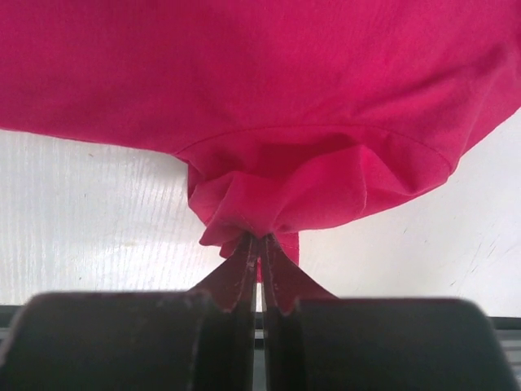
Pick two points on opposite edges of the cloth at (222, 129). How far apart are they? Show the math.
True span ≈ 27.4 cm
Edges: (17, 129), (492, 129)
Apparent span = 492 − 17 = 475 px
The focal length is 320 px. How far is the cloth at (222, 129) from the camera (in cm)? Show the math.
Distance from the camera = focal length × true span ÷ apparent span = 320 × 27.4 ÷ 475 = 18.5 cm
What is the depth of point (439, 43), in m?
0.18
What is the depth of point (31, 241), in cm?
17.4
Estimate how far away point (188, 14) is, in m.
0.14
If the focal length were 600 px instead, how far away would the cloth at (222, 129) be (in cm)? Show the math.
Distance from the camera = focal length × true span ÷ apparent span = 600 × 27.4 ÷ 475 = 34.6 cm
